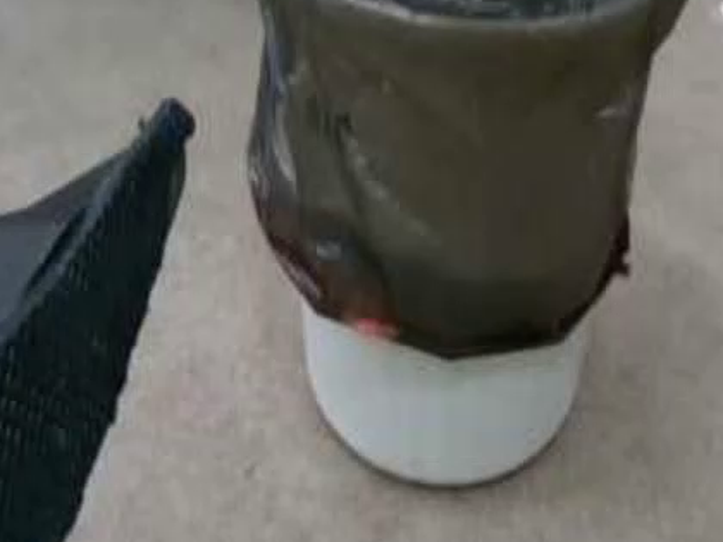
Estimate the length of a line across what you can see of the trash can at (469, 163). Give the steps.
Physical size ≈ 22.2 cm
Edge pixels: (252, 134), (631, 185)
Size in the image = √((631 - 252)² + (185 - 134)²) = 382 px
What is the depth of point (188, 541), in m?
0.483
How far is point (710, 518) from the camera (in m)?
0.533
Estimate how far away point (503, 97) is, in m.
0.409
